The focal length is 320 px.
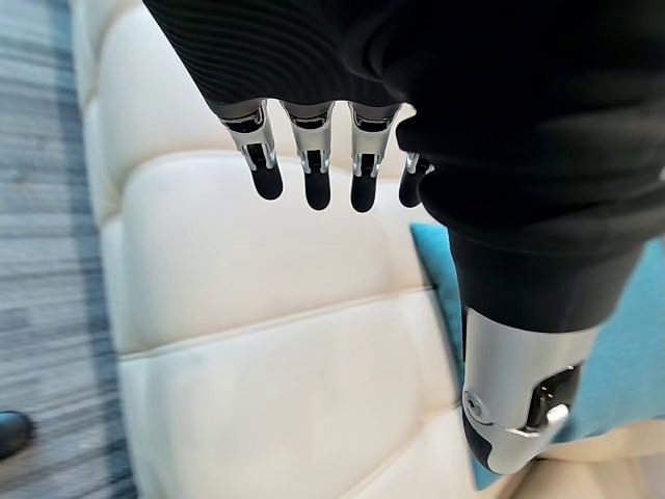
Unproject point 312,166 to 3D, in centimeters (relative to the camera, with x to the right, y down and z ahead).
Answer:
(-1.5, -5.5, 17.4)

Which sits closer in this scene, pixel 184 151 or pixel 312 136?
pixel 312 136

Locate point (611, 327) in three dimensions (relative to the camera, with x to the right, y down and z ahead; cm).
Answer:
(38.4, 8.4, 46.0)

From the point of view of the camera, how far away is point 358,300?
0.43 metres

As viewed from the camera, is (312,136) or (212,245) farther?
(212,245)

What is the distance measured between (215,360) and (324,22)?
1.016 ft

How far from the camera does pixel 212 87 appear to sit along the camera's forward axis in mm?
89

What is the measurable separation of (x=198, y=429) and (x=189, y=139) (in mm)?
296

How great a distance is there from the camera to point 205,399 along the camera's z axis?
1.001 feet

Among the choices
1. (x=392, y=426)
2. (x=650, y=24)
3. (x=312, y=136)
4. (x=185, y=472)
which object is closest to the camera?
(x=650, y=24)

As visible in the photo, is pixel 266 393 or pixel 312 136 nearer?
pixel 312 136

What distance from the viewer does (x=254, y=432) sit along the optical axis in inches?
12.17

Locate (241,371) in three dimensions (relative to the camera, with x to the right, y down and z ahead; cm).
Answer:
(-9.6, 10.1, 31.7)

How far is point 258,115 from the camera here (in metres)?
0.12

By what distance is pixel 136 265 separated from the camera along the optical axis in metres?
0.34

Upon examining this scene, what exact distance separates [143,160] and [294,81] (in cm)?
33.7

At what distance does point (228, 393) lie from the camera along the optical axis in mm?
309

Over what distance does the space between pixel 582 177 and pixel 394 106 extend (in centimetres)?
7.6

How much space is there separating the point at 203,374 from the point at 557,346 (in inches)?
12.34

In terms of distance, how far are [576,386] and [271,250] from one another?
322 mm

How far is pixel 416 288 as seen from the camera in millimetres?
513

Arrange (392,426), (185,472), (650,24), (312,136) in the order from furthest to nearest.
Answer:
(392,426), (185,472), (312,136), (650,24)

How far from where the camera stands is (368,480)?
1.204ft
